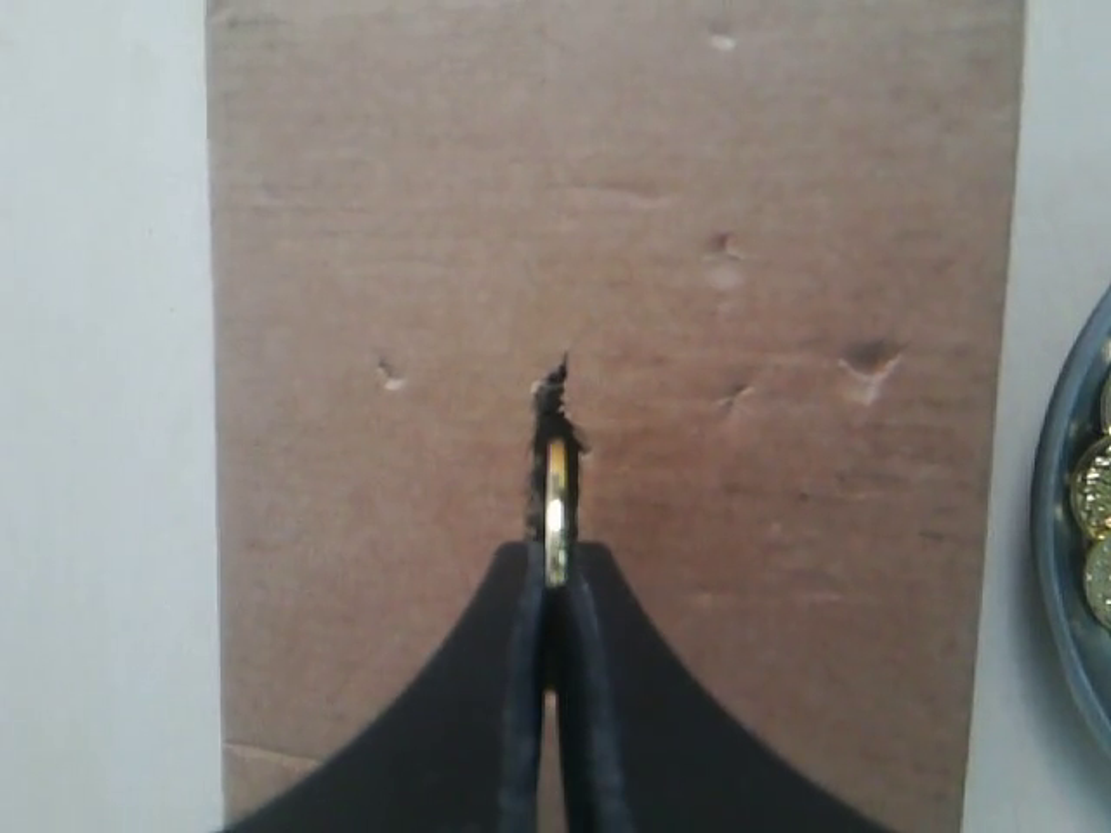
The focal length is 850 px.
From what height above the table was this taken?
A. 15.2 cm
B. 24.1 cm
B.
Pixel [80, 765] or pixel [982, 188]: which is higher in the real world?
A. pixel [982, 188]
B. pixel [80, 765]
A.
